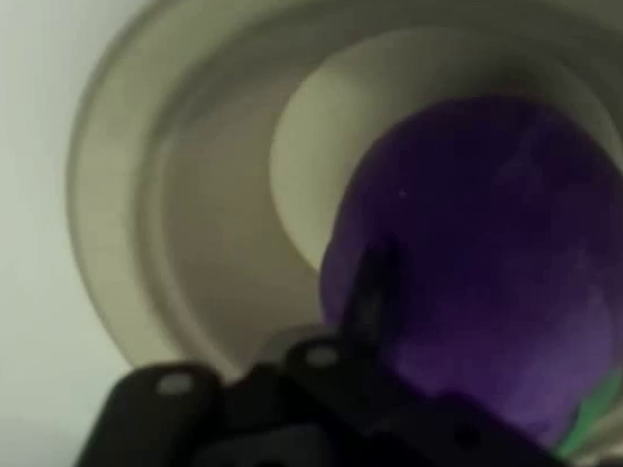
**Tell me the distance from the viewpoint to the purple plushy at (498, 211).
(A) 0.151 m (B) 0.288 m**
(A)

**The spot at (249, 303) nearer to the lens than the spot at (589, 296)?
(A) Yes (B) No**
(B)

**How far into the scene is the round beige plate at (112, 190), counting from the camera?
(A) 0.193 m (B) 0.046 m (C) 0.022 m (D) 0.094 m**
(A)

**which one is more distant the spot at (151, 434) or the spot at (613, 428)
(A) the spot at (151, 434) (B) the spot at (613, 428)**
(B)

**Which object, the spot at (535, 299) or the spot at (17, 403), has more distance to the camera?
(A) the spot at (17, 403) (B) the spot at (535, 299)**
(A)

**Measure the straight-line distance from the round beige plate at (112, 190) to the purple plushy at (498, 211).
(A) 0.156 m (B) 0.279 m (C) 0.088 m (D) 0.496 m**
(C)

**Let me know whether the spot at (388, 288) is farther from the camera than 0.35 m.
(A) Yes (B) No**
(B)

